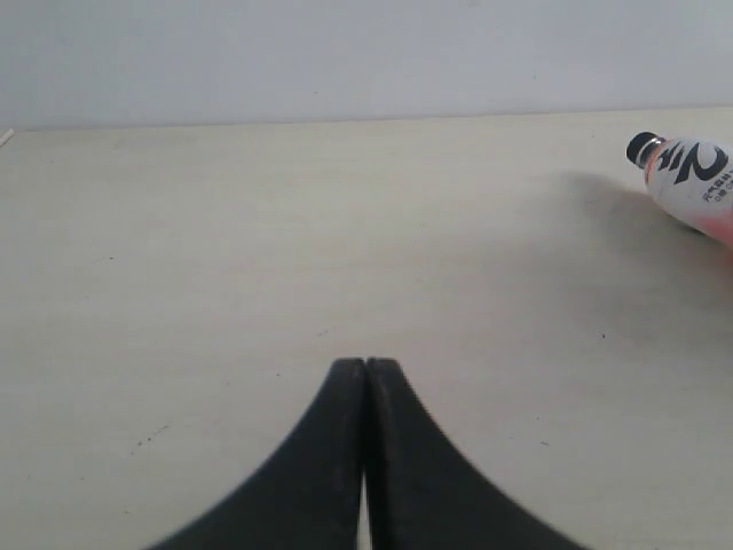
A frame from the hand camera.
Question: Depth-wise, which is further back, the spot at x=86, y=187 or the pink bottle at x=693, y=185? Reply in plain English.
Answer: The spot at x=86, y=187 lies farther out.

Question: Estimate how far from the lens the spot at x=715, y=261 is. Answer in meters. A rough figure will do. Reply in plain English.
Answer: Roughly 0.43 meters from the viewpoint.

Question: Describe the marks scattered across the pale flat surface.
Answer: Small dark specks and scuffs

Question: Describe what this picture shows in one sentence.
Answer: A bottle with a dark cap lies on its side at the right edge of a pale, mostly empty surface, with a dark pointed gripper at the bottom of the view.

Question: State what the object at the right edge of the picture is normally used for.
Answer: It is used for holding a drink.

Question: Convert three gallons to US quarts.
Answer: 12 quarts

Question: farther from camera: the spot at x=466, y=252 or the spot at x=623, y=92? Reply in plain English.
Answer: I think the spot at x=623, y=92.

